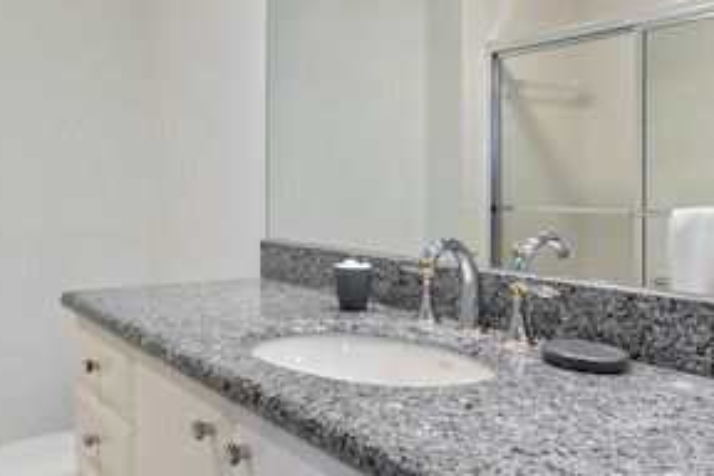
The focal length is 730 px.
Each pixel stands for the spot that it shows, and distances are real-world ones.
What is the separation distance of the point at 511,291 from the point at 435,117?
1.46ft

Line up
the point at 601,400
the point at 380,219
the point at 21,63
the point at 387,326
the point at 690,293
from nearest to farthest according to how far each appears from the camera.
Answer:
1. the point at 601,400
2. the point at 690,293
3. the point at 387,326
4. the point at 380,219
5. the point at 21,63

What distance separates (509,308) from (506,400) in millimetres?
474

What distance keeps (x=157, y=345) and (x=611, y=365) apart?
676 millimetres

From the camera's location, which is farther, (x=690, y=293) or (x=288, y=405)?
(x=690, y=293)

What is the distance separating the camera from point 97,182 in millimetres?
2575

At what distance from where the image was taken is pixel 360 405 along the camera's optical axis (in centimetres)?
89

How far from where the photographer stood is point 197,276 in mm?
2437

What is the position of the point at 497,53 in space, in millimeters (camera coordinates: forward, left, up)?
(1469, -260, 361)

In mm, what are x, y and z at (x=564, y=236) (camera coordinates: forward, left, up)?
(1371, -348, 7)

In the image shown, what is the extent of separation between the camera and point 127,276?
266 cm

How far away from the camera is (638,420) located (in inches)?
35.3

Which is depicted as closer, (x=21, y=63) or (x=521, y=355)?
(x=521, y=355)

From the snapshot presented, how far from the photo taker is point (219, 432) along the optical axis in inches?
41.5

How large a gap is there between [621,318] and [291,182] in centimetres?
103

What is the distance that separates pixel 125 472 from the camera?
4.47 feet

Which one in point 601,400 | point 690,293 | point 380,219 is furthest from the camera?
point 380,219

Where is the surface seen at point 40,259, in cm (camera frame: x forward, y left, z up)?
(246, 113, -8)

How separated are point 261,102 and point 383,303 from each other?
0.78m

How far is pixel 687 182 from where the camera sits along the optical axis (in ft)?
4.00

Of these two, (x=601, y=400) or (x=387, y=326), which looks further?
(x=387, y=326)

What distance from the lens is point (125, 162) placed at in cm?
264

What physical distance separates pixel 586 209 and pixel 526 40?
1.10 ft
